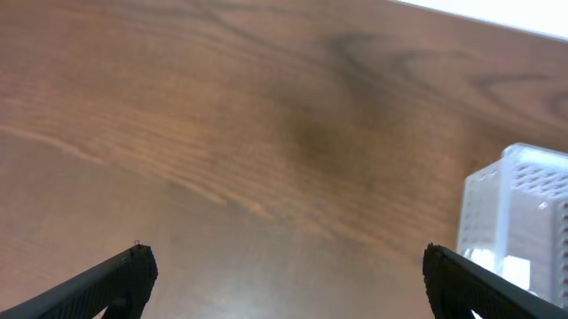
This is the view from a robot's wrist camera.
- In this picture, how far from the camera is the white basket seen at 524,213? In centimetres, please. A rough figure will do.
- Depth: 33cm.
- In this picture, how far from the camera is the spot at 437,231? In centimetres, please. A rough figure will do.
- Depth: 33cm.
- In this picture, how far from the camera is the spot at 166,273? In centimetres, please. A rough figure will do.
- Depth: 32cm.
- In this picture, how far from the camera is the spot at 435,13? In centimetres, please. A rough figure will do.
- Depth: 42cm.
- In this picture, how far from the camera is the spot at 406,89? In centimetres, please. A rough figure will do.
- Depth: 38cm.
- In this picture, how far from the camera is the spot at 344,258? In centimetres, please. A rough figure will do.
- Depth: 32cm.
